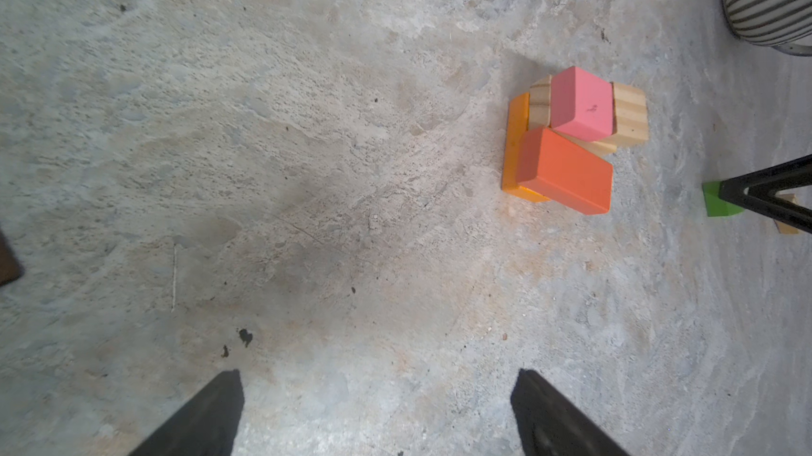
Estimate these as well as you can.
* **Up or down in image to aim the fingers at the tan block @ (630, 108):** up
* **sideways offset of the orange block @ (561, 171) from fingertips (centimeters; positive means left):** -10.3
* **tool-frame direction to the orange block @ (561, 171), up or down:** up
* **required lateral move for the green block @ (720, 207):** right
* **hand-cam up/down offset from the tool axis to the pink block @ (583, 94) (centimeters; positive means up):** 6.0
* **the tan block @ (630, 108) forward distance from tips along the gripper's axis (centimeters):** 12.6
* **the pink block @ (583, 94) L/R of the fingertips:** right
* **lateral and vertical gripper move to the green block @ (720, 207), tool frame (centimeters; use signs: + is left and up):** (-31.6, -4.7)
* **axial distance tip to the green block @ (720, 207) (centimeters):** 19.6
